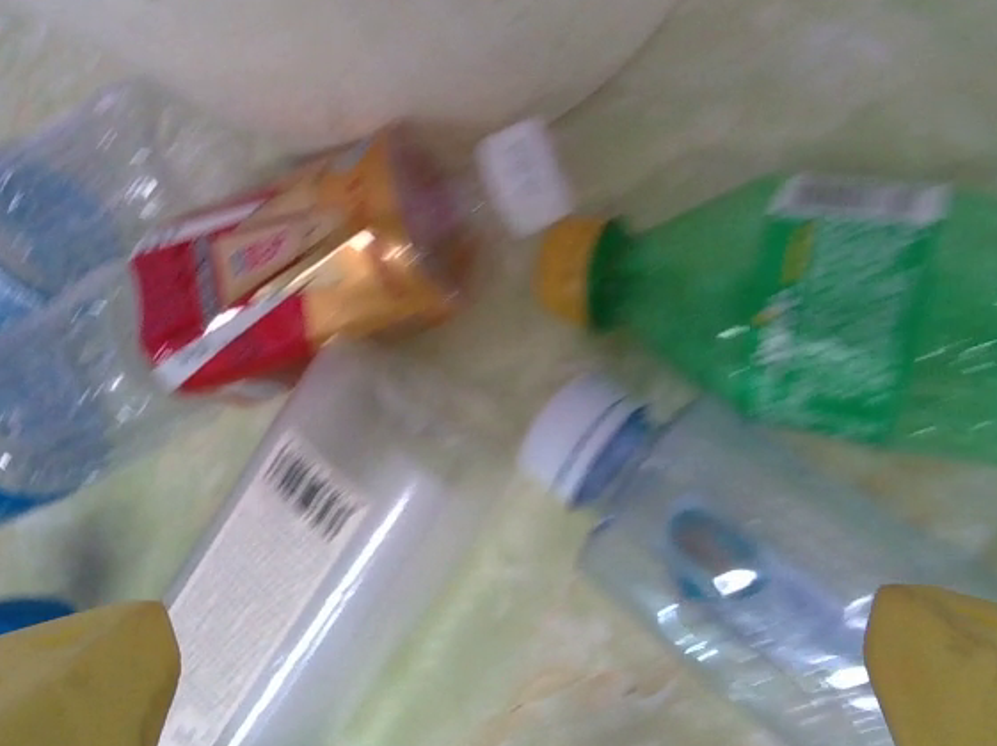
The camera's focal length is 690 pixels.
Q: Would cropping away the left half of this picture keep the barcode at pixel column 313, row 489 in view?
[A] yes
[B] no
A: B
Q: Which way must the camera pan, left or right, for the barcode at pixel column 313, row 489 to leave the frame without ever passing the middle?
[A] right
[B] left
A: A
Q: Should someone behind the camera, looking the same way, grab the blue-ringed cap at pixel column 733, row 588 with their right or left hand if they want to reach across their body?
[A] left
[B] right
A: A
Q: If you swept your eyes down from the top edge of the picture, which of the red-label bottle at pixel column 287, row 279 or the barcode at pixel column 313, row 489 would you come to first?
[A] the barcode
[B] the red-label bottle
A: B
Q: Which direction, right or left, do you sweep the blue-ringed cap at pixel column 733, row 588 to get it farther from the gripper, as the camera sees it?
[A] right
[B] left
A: A
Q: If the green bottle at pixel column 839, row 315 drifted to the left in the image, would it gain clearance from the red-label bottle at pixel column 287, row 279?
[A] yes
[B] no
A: B
